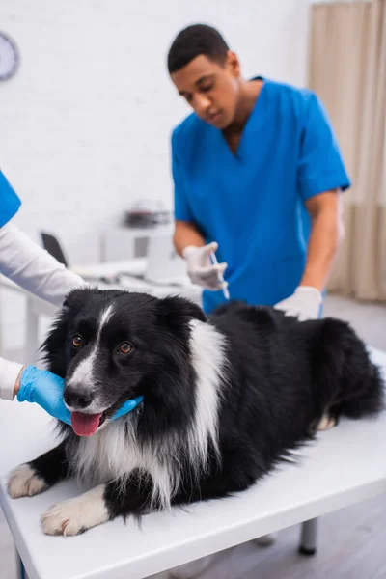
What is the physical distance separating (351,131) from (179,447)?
5474 millimetres

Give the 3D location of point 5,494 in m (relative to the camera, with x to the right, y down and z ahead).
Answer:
(-0.39, 0.42, 1.16)

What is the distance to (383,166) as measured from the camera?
18.9ft

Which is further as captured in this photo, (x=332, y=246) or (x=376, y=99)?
(x=376, y=99)

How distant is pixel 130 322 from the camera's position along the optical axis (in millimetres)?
1174

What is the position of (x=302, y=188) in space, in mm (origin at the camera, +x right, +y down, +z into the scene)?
(378, -348, 1931)

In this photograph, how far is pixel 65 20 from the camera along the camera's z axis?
15.5ft

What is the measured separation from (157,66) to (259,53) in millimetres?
1417

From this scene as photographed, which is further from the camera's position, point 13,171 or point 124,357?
point 13,171

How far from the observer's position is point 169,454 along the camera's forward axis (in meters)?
1.19

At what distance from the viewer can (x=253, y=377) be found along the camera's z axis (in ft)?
4.59

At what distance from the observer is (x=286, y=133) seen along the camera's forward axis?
1.92 metres

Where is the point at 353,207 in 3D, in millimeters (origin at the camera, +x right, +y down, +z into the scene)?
(1766, -896, 6145)

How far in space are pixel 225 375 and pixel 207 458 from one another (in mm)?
196

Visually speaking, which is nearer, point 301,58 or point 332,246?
point 332,246

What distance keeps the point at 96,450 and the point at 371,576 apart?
1351mm

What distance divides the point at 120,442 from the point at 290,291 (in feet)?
3.46

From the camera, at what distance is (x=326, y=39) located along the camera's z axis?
6105mm

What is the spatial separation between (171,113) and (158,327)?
472 cm

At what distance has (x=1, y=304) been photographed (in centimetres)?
465

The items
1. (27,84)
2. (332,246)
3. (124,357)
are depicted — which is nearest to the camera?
(124,357)

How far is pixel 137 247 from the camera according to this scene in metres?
5.18

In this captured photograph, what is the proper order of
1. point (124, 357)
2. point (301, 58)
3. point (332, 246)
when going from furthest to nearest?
point (301, 58) → point (332, 246) → point (124, 357)
